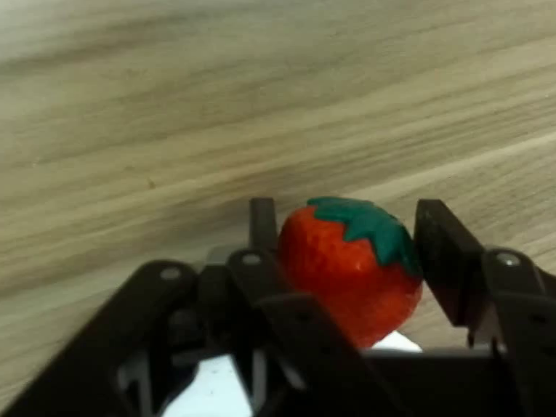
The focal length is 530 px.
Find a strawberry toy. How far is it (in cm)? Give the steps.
Location: (344, 272)
Endpoints: (300, 208), (410, 315)
Apparent size = √((410 - 300)² + (315 - 208)²) = 153 px
Real size ≈ 4.4 cm
Distance from the camera = focal length × real size / apparent size = 530 × 4.4 / 153 = 15.2 cm
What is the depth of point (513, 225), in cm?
24.9
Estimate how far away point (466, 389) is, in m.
0.087
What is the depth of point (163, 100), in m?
0.189
